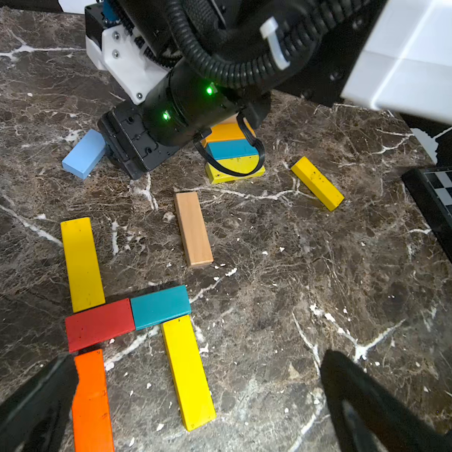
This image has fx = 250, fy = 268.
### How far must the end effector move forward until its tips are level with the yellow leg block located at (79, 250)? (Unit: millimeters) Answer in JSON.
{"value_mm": 160}

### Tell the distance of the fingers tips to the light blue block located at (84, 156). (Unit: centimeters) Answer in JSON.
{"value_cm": 28.2}

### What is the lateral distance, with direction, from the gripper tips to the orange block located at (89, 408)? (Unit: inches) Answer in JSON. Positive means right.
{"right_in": -3.5}

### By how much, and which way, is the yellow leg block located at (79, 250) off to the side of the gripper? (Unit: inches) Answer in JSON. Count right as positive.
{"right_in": -4.7}

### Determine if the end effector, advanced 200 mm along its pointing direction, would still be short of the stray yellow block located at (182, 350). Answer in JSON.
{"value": false}

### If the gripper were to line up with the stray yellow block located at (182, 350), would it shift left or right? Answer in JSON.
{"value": "left"}

